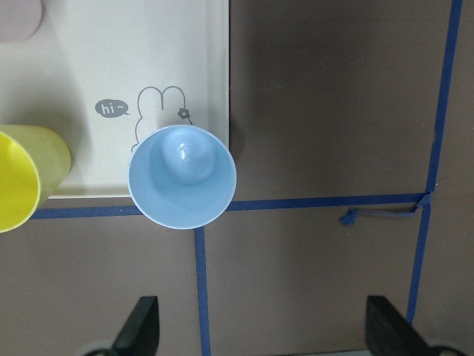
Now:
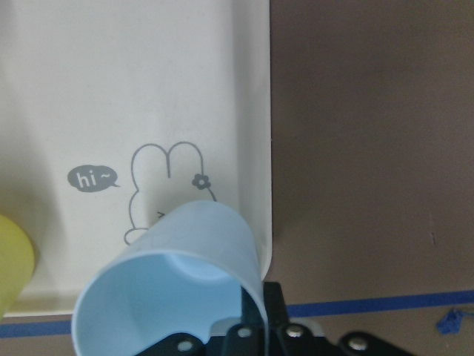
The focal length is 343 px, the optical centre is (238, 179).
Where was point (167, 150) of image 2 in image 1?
[161, 91]
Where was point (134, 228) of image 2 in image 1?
[138, 143]
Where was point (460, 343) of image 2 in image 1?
[356, 233]
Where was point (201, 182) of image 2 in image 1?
[184, 113]
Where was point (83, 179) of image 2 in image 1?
[105, 108]
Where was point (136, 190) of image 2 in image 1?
[140, 117]
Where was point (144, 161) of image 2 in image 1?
[146, 98]
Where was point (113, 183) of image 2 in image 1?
[125, 112]
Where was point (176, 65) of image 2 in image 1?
[169, 34]
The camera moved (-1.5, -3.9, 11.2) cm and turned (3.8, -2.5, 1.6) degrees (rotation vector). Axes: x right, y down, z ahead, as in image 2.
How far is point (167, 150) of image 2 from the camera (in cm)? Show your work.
In image 1: (161, 91)
Lens distortion: small
Without the rotation = (161, 91) rotated by (-3.8, 2.5, -1.6) degrees = (176, 117)
Parallax in y = 117 - 150 = -33 px
Pixels from centre = 117 - 179 = -62 px
Depth = (focal length * move down - pixels from centre * move ahead) / parallax = (343 * (-3.9) - (-62) * 11.2) / (-33) = (-1337.7 - (-694.4)) / (-33) = -643.3 / (-33) = 19.5 cm
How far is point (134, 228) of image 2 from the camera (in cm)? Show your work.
In image 1: (138, 143)
Lens distortion: small
Without the rotation = (138, 143) rotated by (-3.8, 2.5, -1.6) degrees = (154, 169)
Parallax in y = 169 - 228 = -59 px
Pixels from centre = 169 - 179 = -10 px
Depth = (focal length * move down - pixels from centre * move ahead) / parallax = (343 * (-3.9) - (-10) * 11.2) / (-59) = (-1337.7 - (-112)) / (-59) = -1225.7 / (-59) = 20.8 cm
